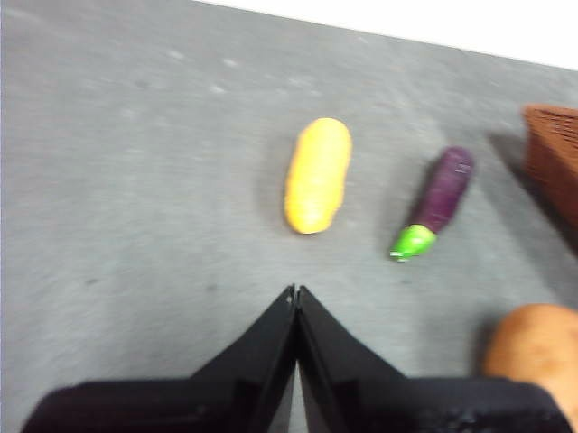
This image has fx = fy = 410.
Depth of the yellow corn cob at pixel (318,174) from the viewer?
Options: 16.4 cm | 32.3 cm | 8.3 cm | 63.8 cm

32.3 cm

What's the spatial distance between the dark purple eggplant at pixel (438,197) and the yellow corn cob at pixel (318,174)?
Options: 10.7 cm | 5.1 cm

10.7 cm

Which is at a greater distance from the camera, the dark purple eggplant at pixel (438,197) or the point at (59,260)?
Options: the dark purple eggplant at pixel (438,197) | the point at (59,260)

the dark purple eggplant at pixel (438,197)

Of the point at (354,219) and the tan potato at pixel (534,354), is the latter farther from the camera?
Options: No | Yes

No

